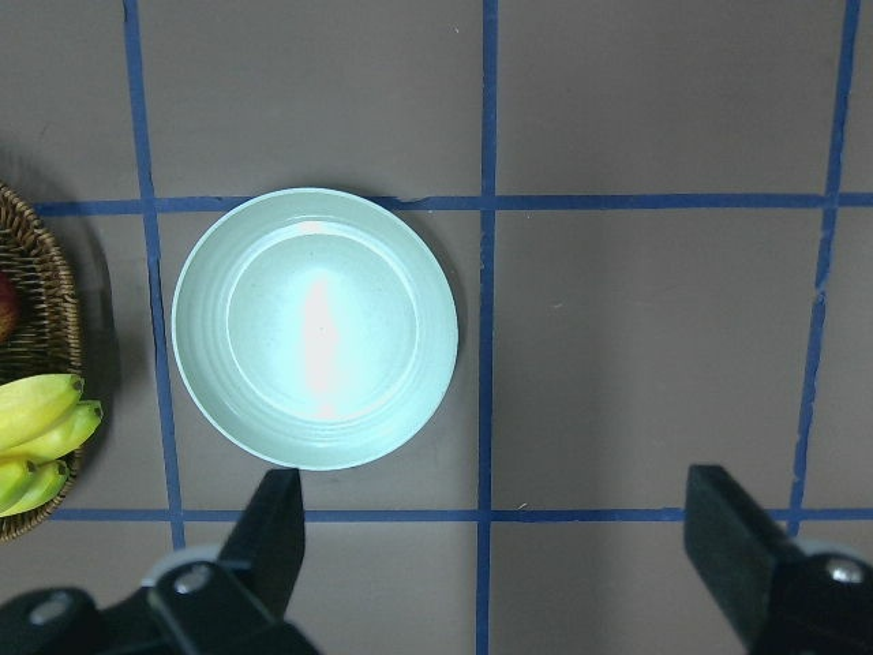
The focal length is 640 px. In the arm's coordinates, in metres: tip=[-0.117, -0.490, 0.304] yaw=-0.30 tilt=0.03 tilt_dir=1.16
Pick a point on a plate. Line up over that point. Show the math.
Plate: pixel (317, 319)
Going straight down, the gripper lands at: (471, 305)
Offset right in the picture: about -0.110 m
Offset up in the picture: about -0.008 m
Picture right, in the arm's axes = (cos(yaw), sin(yaw)) = (cos(-0.30), sin(-0.30)) = (0.955, -0.296)
Picture up, in the arm's axes = (-sin(yaw), cos(yaw)) = (0.296, 0.955)
Move = offset right * picture right + offset up * picture up = -0.110 * (0.955, -0.296) + (-0.008) * (0.296, 0.955) = (-0.107, 0.025) m
New position = tip + move = (-0.117, -0.490) + (-0.107, 0.025) = (-0.224, -0.465) m
Distance to move = sqrt((-0.107)^2 + 0.025^2) = 0.110 m
Lined up before moving (within 0.02 m)? 0.110 >= 0.02, so no
